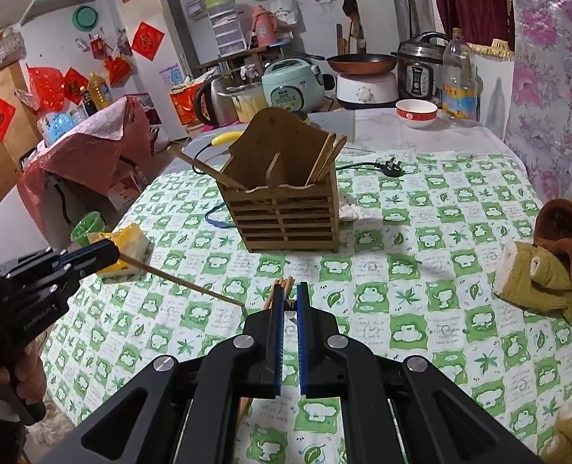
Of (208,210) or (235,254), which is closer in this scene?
(235,254)

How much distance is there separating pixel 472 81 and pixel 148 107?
300.5 cm

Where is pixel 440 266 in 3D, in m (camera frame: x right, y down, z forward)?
(0.205, 0.047, 0.295)

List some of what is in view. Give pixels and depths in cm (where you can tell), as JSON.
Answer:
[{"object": "wooden utensil holder", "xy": [287, 206], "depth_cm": 32.0}, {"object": "chopstick", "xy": [185, 282]}, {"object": "bowl", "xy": [416, 113], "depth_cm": 54.6}]

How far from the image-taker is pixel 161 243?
46.8 centimetres

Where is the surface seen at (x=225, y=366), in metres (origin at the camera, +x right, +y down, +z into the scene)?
(-0.018, 0.039, 0.066)

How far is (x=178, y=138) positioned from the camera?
8.170 ft

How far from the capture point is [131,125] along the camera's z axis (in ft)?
5.134

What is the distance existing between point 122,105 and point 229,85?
110.5cm

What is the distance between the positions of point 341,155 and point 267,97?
18.26 inches

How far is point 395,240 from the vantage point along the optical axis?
1.132 ft

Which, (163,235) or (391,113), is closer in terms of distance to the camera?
(163,235)

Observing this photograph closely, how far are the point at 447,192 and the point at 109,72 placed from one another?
315.7 centimetres

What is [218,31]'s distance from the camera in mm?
1566

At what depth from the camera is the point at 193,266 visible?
15.92 inches

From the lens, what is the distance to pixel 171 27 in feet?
5.230

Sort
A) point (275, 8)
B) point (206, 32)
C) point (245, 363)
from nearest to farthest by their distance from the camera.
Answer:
point (245, 363) → point (275, 8) → point (206, 32)

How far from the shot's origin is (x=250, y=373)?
0.224ft
